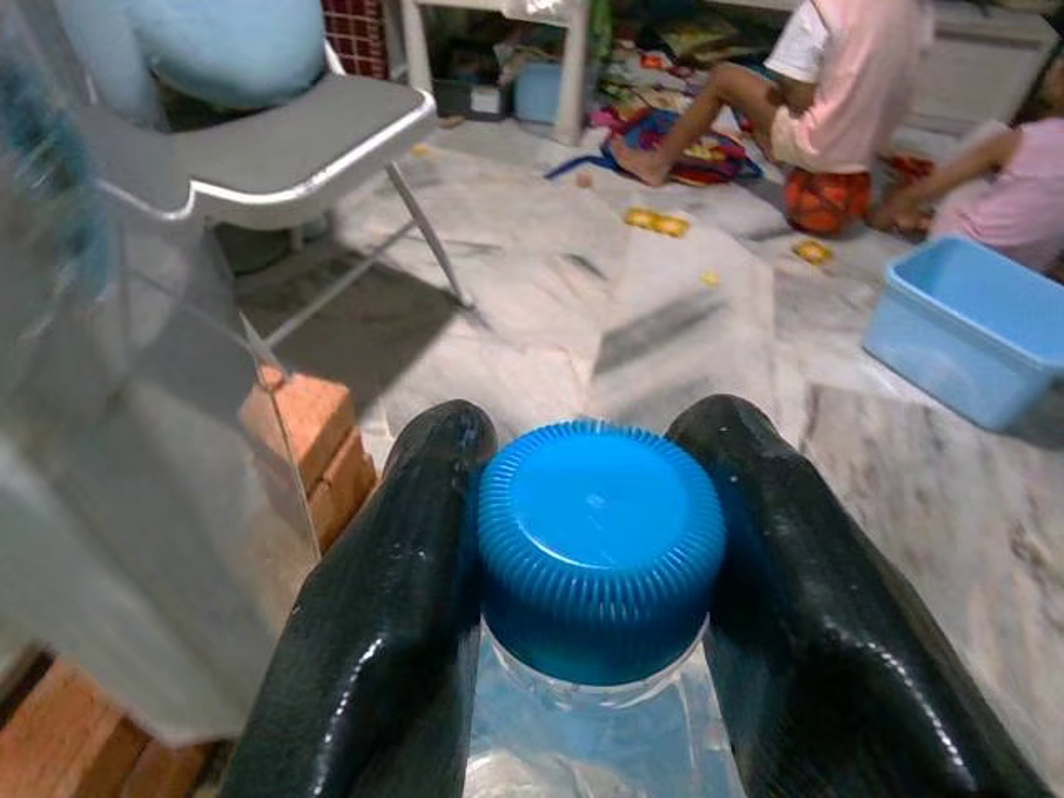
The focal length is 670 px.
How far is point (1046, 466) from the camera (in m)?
1.072
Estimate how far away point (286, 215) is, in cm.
80.8
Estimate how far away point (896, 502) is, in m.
1.005
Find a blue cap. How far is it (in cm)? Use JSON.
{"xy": [600, 516], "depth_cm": 7.2}
